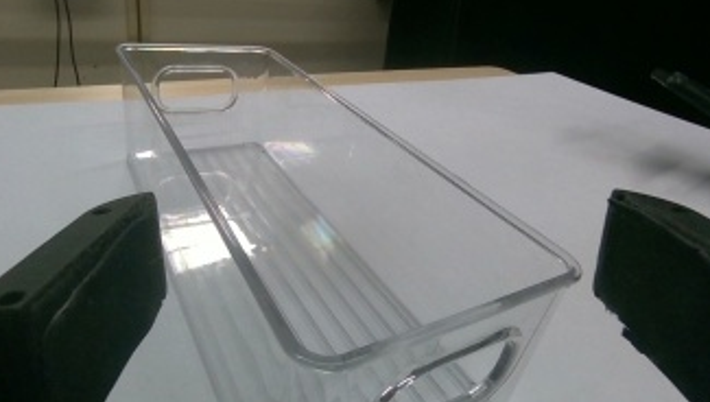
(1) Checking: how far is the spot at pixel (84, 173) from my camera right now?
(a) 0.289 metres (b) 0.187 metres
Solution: a
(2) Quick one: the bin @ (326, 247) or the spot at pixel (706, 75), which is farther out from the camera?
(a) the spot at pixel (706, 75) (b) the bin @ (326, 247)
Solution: a
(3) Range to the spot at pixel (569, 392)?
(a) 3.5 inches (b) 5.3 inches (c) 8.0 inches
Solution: c
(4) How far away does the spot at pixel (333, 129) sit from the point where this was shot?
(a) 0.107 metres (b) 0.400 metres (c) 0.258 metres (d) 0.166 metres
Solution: c
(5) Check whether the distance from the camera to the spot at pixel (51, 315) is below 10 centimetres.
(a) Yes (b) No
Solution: a
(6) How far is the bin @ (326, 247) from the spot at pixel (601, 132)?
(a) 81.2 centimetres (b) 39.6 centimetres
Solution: b
